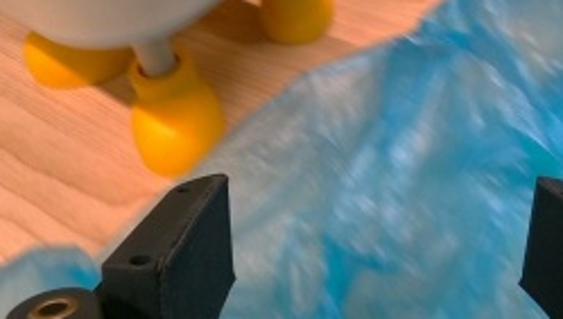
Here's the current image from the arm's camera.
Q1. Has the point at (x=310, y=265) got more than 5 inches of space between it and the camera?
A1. Yep

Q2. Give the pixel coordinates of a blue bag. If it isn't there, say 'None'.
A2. (x=491, y=164)

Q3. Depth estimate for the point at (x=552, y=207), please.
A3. 3.3 inches

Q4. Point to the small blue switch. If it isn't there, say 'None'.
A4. None

